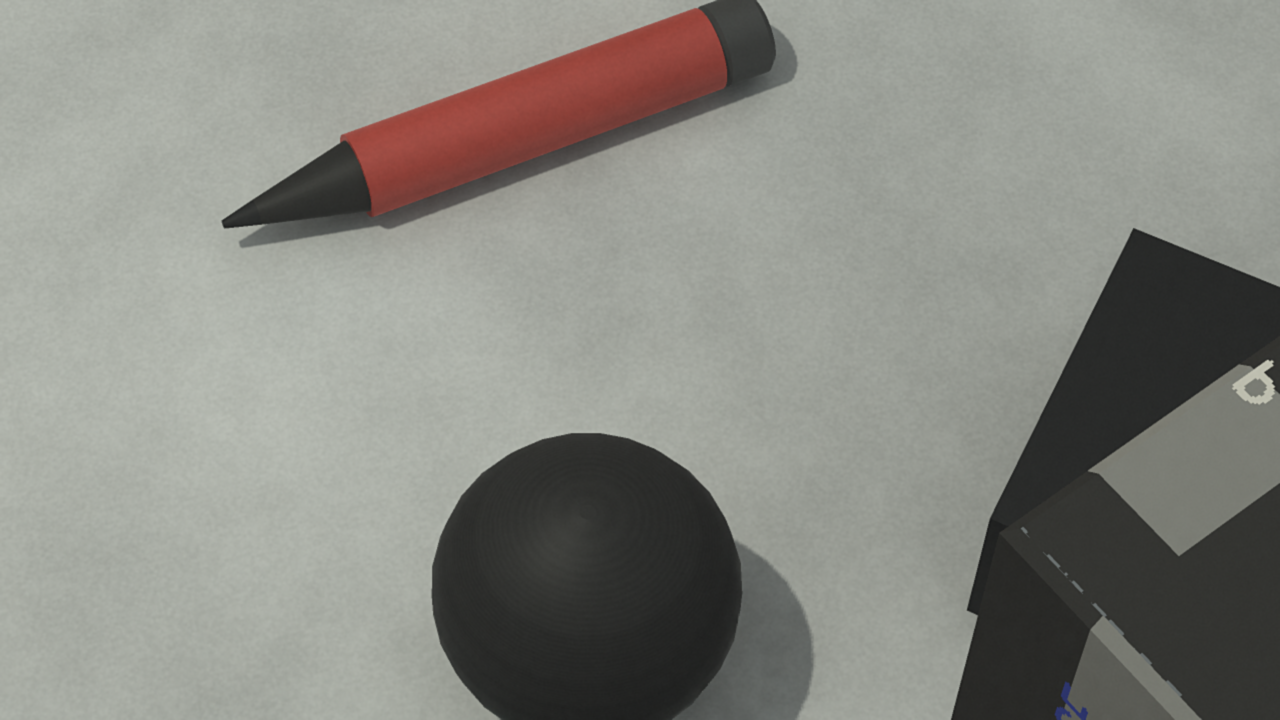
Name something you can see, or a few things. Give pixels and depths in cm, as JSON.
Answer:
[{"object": "ball", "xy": [586, 583], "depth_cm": 36.1}]

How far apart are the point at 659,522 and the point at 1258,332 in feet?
0.29

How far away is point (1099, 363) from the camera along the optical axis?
394mm

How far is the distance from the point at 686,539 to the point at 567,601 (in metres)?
0.02

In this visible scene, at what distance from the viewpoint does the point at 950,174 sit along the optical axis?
441 mm

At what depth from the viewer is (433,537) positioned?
1.334 feet

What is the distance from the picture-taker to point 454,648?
37.2cm

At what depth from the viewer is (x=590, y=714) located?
0.37 meters

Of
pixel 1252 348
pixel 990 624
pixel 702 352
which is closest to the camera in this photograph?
pixel 990 624

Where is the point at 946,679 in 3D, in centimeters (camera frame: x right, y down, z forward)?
(4.1, 4.3, 39.7)

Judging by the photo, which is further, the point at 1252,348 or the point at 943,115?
the point at 943,115

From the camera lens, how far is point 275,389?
0.42 metres

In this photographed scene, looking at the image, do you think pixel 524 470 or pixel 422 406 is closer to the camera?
pixel 524 470

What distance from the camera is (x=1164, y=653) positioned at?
0.544 feet

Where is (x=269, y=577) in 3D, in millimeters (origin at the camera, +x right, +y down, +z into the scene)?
(-50, 30, 403)

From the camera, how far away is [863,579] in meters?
0.41

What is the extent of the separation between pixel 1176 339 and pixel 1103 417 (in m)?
0.02

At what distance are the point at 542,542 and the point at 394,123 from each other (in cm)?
9.0
